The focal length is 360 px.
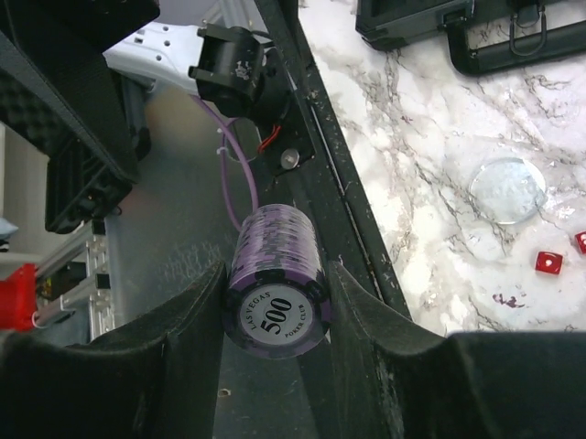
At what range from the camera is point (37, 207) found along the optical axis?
70.89 inches

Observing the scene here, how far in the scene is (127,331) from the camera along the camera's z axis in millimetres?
77

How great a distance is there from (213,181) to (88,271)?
1.284ft

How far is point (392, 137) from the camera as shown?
41.7cm

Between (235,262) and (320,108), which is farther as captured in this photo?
(320,108)

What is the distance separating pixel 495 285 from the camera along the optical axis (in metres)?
0.334

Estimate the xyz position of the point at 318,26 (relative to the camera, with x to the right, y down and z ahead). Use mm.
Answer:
(32, -279, 508)

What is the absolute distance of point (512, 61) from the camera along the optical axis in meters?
0.341

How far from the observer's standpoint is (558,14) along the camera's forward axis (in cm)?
33.4

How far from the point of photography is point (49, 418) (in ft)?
0.127

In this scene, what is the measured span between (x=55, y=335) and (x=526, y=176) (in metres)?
0.957

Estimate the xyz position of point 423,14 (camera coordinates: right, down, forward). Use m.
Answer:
(0.131, -0.213, 0.363)

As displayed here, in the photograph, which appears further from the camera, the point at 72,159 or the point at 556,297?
the point at 72,159

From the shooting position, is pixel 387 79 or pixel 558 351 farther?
pixel 387 79

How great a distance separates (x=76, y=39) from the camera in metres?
0.166

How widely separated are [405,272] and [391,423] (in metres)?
0.347

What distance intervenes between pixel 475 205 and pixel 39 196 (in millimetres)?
2110

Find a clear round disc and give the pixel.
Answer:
(508, 189)
